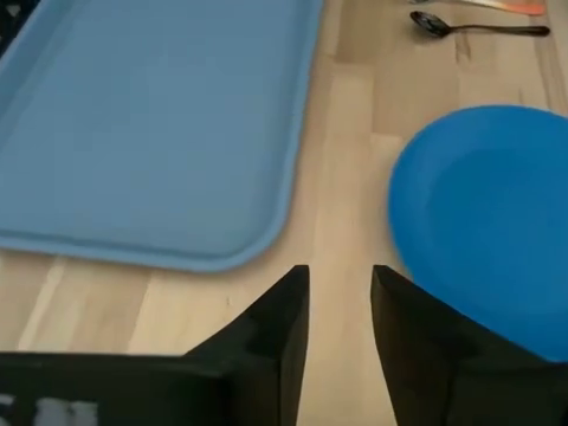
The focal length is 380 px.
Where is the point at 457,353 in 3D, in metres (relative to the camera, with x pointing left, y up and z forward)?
(-0.027, -0.022, 0.059)

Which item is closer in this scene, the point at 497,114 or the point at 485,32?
the point at 497,114

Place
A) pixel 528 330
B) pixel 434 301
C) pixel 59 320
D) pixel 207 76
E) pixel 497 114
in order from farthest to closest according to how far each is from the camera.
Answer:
pixel 207 76, pixel 497 114, pixel 59 320, pixel 528 330, pixel 434 301

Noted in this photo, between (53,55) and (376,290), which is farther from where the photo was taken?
(53,55)

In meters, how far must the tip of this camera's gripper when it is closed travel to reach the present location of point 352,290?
0.235

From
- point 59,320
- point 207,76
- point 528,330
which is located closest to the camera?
point 528,330

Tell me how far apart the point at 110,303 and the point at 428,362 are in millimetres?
337

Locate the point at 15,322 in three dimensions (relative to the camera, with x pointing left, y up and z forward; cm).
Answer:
(23.4, -9.6, 34.4)

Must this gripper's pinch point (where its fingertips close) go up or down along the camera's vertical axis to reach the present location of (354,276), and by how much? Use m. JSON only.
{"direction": "down", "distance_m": 0.037}

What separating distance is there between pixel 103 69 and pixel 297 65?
0.238 m

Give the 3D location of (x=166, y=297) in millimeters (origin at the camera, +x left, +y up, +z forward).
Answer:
(104, -75, 345)

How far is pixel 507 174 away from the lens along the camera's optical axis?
0.374 m

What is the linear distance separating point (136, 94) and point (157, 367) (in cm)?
47.6

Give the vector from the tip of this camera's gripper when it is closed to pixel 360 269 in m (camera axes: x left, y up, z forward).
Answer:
(-0.053, -0.031, 0.235)

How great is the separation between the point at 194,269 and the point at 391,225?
0.176 metres

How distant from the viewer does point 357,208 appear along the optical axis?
372 mm

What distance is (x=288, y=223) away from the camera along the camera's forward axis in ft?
1.215

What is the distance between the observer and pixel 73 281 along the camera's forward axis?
35.9cm

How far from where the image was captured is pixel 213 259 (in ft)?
1.106

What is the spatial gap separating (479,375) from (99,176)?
42.0 cm

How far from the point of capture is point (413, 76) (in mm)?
446

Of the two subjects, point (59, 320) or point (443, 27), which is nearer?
point (59, 320)

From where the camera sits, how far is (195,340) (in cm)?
32.5

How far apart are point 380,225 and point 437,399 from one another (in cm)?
30.7

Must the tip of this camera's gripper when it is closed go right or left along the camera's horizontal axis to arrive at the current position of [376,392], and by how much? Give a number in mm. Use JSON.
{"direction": "right", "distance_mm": 57}

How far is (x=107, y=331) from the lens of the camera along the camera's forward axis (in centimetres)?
33.4

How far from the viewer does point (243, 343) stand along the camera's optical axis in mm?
62
